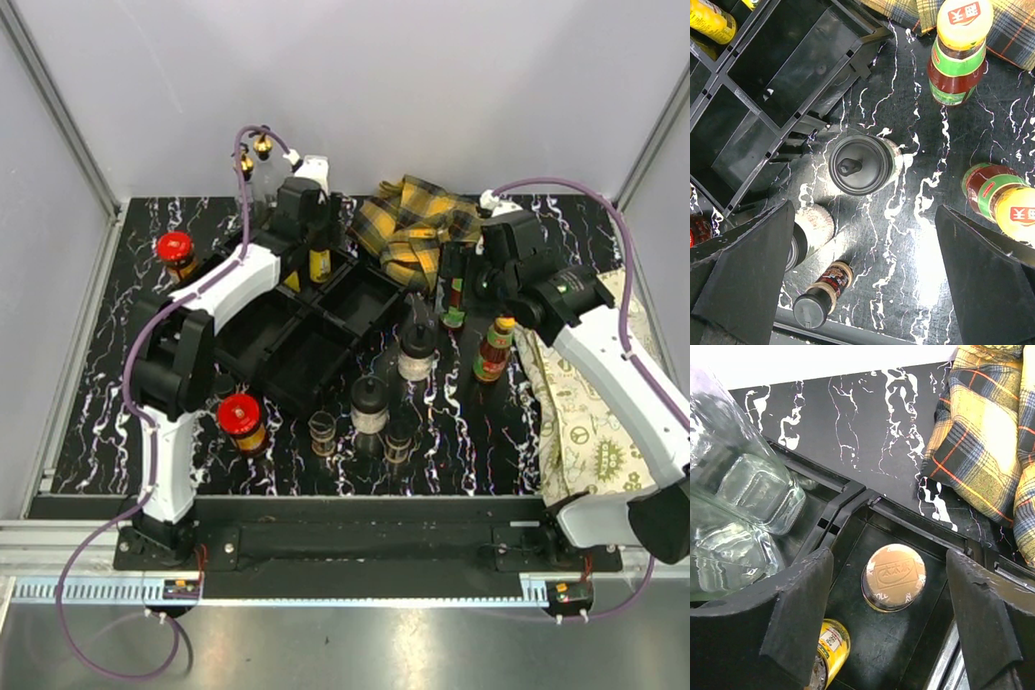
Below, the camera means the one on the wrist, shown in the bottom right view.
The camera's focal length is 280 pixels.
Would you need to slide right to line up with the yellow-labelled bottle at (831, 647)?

Nope.

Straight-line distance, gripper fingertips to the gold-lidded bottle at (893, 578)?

23 mm.

